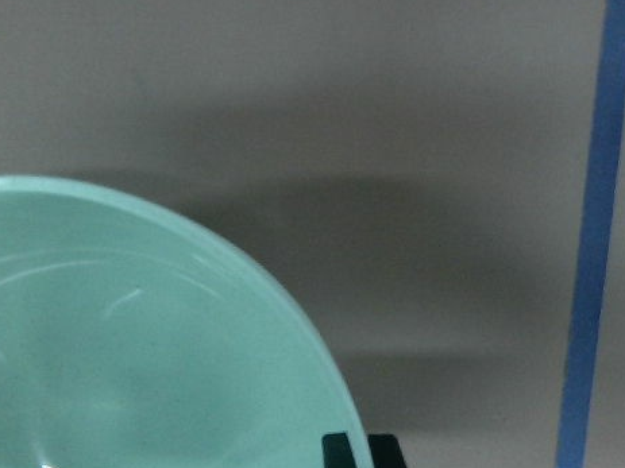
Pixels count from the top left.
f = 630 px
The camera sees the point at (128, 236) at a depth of 17.0 centimeters.
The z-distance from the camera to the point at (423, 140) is 19.5 centimeters.
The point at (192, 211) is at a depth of 19.7 centimeters.
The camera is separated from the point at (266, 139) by 19.5 centimeters.
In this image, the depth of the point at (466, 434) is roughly 20.7 centimeters.
